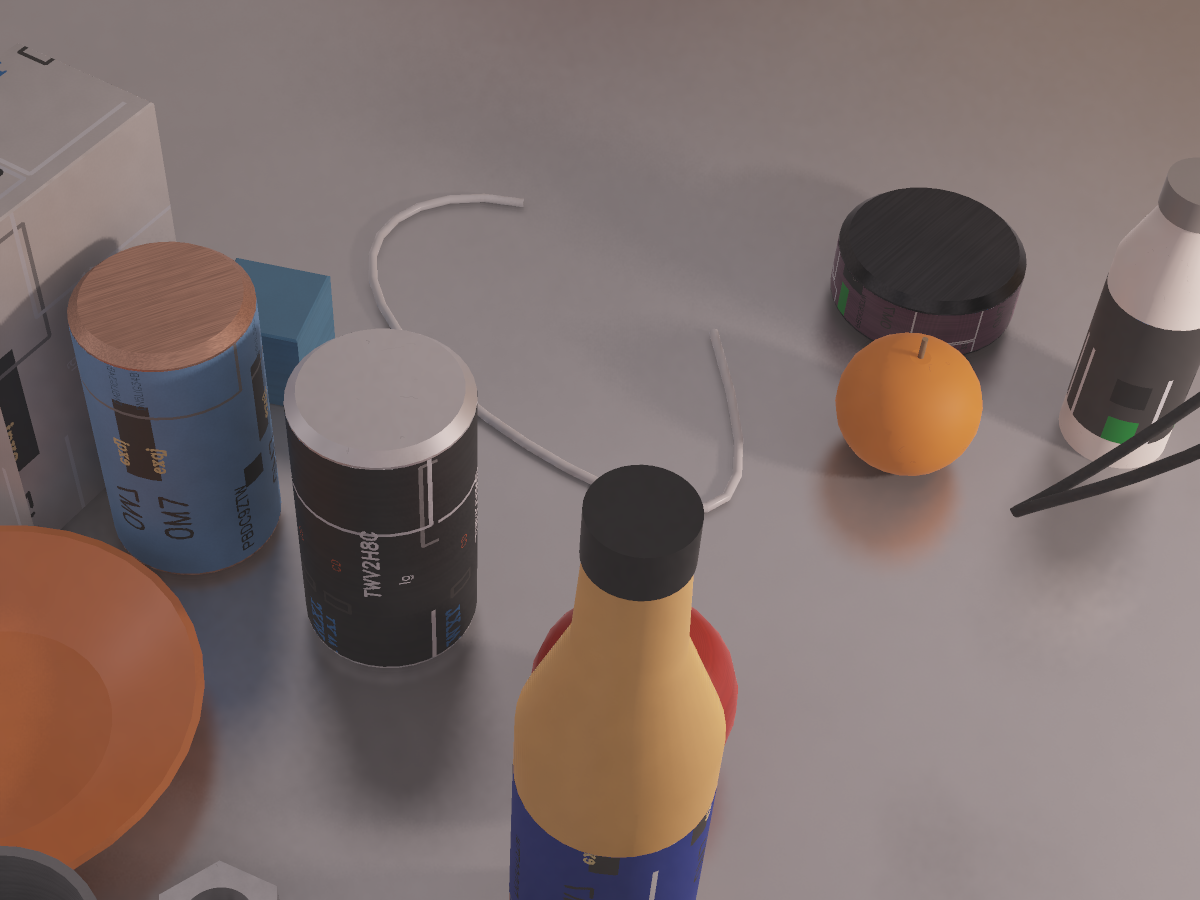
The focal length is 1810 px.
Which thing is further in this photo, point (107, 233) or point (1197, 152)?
point (1197, 152)

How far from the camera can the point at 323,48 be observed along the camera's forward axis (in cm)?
94.8

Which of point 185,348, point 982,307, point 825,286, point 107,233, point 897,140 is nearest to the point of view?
point 185,348

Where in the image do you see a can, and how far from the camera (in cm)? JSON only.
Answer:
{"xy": [178, 404], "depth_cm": 63.7}

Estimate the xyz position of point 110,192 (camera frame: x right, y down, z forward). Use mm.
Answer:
(-178, -94, 660)

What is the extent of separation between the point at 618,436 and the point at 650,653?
0.316 m

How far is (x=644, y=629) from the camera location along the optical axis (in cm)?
45.5

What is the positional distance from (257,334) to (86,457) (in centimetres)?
11.2

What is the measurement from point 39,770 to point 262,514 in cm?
12.8

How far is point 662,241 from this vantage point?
0.859m

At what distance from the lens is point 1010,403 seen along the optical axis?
2.621ft

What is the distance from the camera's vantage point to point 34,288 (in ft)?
2.113

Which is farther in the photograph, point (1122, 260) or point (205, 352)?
point (1122, 260)

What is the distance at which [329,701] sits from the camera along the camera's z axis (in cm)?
67.6

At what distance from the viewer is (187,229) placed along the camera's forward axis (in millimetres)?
847

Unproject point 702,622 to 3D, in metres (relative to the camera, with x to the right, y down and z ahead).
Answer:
(0.036, 0.061, 0.635)

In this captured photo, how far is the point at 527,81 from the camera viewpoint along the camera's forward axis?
938 mm

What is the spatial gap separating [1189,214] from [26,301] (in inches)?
16.95
